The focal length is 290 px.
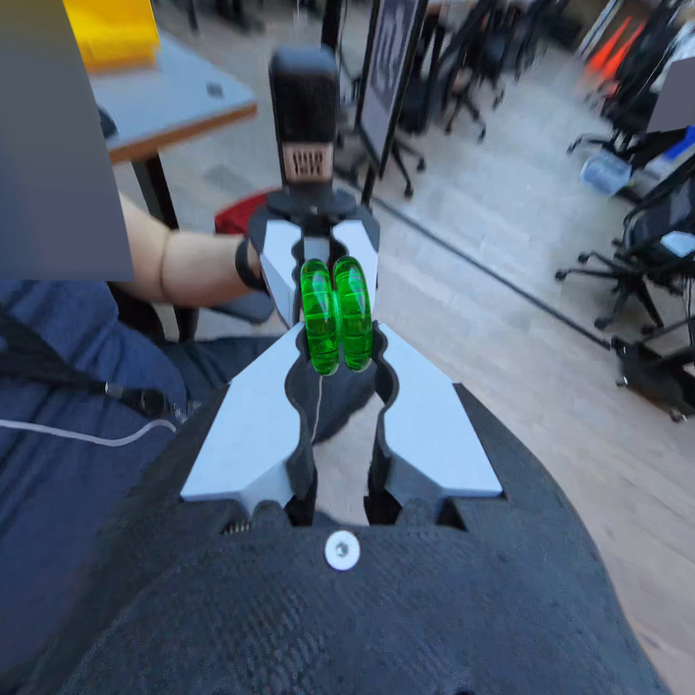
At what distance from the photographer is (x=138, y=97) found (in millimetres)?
550

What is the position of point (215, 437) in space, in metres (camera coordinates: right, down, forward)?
(-0.034, 0.023, 0.075)

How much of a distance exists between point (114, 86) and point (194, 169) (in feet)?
3.982

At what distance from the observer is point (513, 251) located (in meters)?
1.976

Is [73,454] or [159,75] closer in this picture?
[73,454]

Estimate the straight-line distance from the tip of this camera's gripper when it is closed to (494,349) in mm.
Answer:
1529

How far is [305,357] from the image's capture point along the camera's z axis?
0.129 metres

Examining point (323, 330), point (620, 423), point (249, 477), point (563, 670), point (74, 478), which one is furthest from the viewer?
point (620, 423)

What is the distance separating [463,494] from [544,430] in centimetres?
154.7

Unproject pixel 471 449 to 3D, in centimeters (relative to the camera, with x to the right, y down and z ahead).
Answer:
(3.1, 2.5, 7.2)

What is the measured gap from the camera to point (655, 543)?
115.8 centimetres

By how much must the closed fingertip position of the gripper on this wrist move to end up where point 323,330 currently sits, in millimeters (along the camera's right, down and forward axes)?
(-8, 6, -34)

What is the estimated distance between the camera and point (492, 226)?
2.070 metres

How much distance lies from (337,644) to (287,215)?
0.765 ft

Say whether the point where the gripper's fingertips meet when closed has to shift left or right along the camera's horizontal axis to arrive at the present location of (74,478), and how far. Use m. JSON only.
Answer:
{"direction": "left", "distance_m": 0.217}

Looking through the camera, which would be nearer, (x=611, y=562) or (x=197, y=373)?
(x=197, y=373)

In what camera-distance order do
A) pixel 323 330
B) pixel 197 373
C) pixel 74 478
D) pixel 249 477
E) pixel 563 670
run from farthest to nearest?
pixel 197 373 → pixel 74 478 → pixel 323 330 → pixel 249 477 → pixel 563 670

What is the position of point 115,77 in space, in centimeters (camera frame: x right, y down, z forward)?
(-44.6, -51.8, 56.0)

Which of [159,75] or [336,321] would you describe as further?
[159,75]

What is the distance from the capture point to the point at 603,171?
2.740m

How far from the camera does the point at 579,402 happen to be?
1.442m

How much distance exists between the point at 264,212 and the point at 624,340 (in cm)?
235.1

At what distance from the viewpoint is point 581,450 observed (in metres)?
1.298

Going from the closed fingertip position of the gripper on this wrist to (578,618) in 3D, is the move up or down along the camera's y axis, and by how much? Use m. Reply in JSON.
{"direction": "down", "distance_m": 0.055}

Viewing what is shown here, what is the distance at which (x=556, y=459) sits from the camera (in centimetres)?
124.5

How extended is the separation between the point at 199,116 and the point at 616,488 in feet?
6.254

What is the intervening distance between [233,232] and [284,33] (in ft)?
10.145
